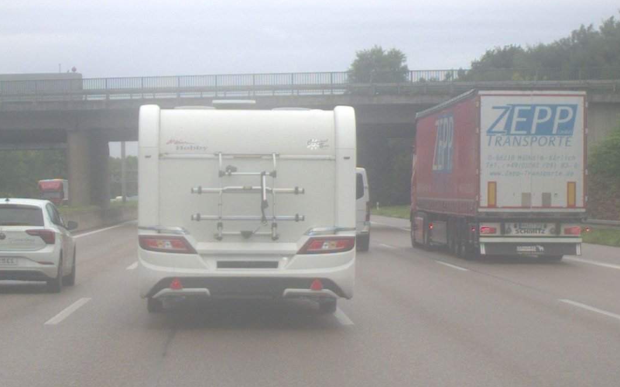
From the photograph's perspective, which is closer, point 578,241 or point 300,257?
point 300,257

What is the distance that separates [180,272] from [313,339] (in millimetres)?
1609

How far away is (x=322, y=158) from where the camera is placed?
69.5 ft

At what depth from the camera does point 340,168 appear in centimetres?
2120

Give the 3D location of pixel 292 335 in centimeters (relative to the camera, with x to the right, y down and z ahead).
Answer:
(-19, 151, 2149)

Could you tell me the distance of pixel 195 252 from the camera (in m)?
21.0

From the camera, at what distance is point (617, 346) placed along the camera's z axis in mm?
20602

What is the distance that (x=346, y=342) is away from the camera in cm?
2112

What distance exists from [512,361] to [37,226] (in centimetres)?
1168

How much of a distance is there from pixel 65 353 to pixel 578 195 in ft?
89.7

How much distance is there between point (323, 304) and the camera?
2408 centimetres

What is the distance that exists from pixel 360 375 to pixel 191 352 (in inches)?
104

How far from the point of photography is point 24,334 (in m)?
21.8

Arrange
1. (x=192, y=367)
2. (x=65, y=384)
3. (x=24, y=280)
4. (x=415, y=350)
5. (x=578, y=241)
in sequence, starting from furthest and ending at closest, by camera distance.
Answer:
1. (x=578, y=241)
2. (x=24, y=280)
3. (x=415, y=350)
4. (x=192, y=367)
5. (x=65, y=384)

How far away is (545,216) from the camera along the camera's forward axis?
44.9 meters

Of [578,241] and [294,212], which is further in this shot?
[578,241]

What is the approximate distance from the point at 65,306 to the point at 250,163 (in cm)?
671

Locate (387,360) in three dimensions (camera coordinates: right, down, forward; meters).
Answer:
(0.72, 1.55, 18.70)

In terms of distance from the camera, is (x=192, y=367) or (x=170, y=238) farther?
(x=170, y=238)

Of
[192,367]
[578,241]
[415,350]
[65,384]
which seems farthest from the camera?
[578,241]

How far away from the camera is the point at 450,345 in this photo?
20685 millimetres

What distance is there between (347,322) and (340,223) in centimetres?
105

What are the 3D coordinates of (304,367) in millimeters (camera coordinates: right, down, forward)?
(-51, 1546, 17944)
